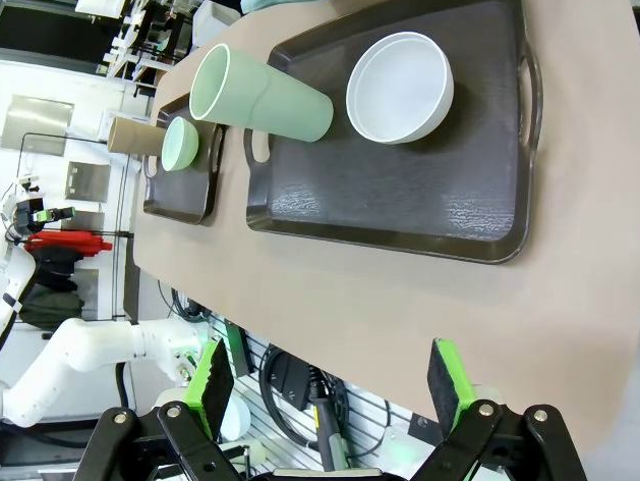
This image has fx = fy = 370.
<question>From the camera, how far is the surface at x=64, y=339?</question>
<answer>Around 70.4cm.</answer>
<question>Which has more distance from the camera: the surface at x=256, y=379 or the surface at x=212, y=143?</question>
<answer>The surface at x=256, y=379.</answer>
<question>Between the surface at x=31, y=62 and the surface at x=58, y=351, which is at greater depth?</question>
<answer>The surface at x=31, y=62, by depth.</answer>
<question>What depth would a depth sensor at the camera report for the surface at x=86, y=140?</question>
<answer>It's roughly 336.9cm from the lens.</answer>
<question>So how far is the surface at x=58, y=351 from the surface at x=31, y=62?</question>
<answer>384.4cm or so.</answer>
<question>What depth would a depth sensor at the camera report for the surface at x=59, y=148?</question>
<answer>The surface at x=59, y=148 sits about 317.5cm away.</answer>
